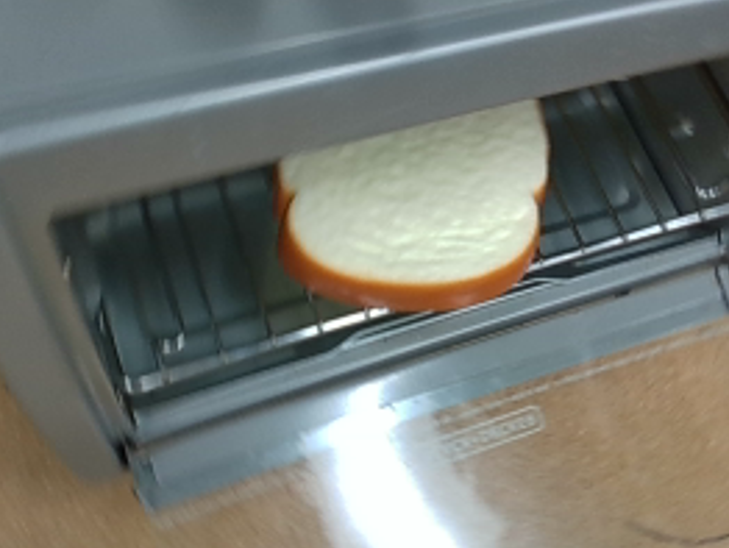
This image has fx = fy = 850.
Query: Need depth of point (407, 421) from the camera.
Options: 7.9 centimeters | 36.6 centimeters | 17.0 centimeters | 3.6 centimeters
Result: 36.6 centimeters
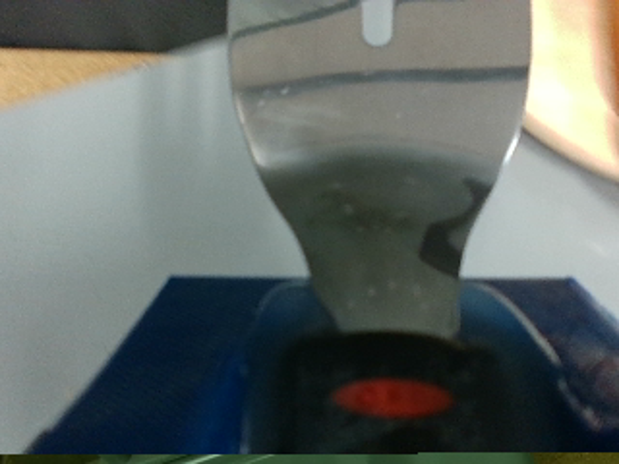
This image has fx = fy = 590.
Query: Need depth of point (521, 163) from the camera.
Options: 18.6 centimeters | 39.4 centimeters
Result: 18.6 centimeters
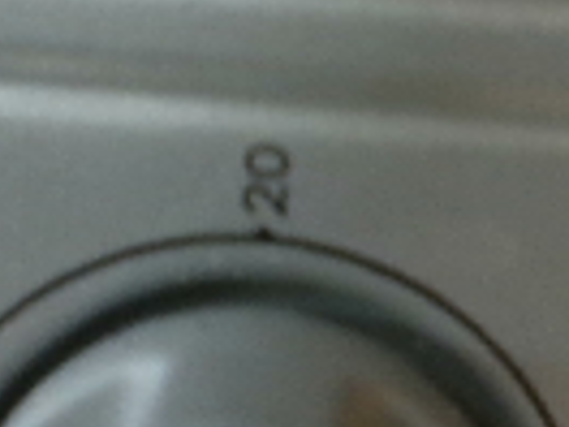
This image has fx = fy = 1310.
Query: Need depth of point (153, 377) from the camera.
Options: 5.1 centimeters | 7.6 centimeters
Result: 7.6 centimeters
